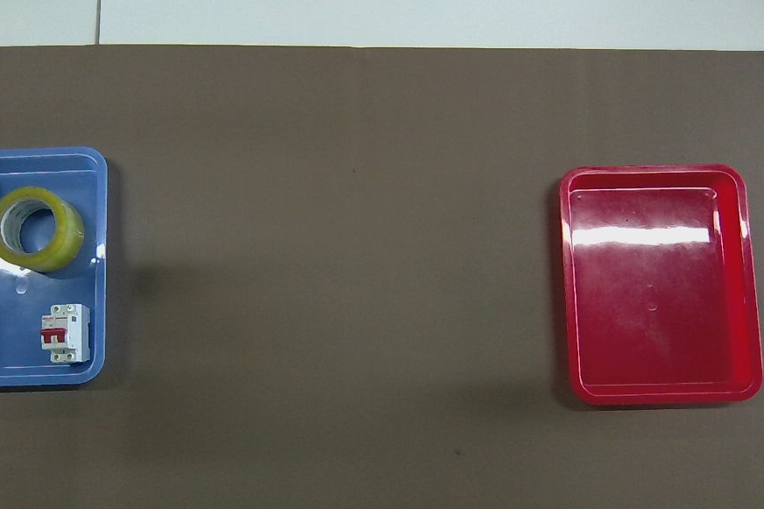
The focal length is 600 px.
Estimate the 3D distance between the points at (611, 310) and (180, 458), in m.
0.641
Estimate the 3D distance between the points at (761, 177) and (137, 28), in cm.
95.3
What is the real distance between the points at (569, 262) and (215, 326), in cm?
50.7
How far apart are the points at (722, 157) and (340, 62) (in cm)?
57.8
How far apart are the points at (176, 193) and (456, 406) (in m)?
0.506
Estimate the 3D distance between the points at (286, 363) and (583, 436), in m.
0.428
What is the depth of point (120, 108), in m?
0.886
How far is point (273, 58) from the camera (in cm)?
89.2
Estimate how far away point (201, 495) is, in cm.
82.9
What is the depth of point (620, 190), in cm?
87.0
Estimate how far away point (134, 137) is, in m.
0.882
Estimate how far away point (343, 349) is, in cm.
84.6
